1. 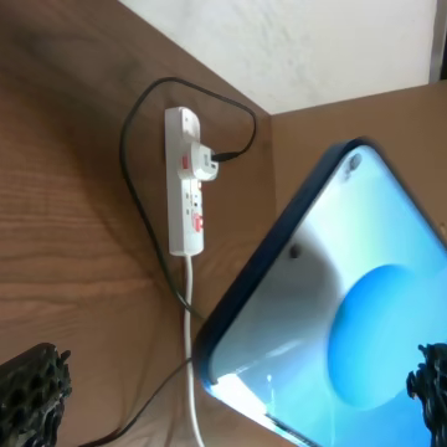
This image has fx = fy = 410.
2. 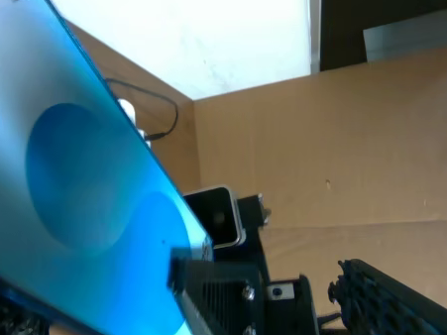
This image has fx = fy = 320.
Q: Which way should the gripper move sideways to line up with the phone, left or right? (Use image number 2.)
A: left
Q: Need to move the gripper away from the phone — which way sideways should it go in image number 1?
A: left
